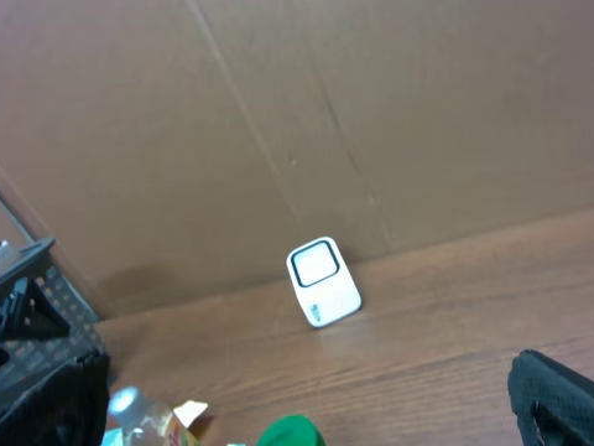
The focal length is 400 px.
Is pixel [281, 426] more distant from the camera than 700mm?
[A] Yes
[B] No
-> B
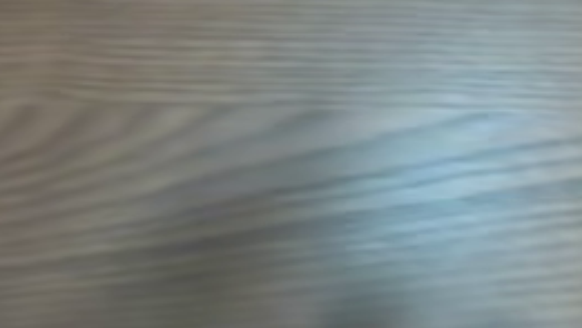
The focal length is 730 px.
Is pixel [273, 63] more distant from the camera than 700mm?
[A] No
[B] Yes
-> A
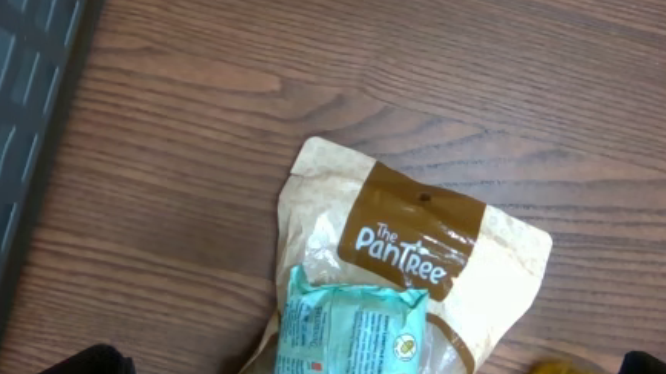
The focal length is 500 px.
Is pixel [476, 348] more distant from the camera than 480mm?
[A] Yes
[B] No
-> B
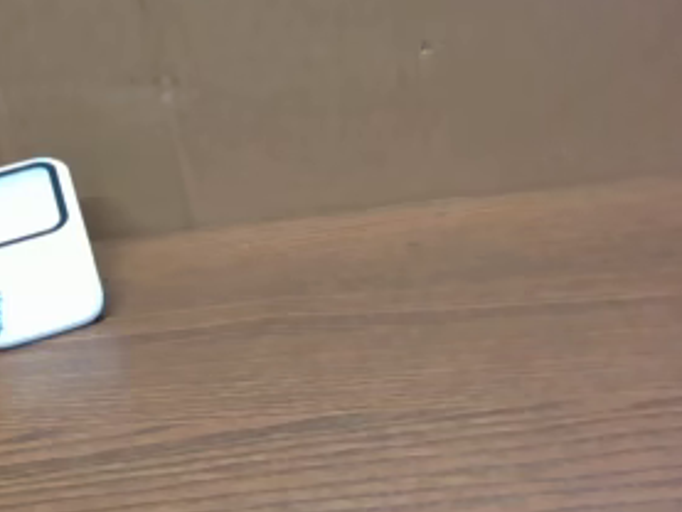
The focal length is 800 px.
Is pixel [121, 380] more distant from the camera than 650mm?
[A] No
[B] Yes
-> A
